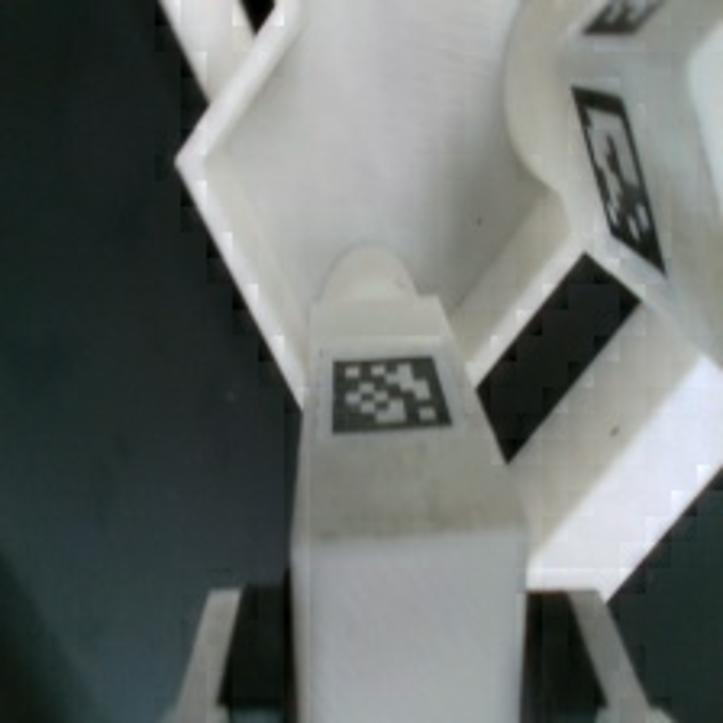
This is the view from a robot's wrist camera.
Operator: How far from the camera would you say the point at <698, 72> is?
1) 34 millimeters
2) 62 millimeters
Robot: 2)
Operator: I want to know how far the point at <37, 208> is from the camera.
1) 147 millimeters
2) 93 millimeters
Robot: 1)
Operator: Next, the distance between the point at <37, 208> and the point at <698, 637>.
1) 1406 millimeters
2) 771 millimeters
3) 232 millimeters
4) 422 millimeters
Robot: 3)
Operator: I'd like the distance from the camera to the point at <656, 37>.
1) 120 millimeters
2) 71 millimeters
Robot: 2)
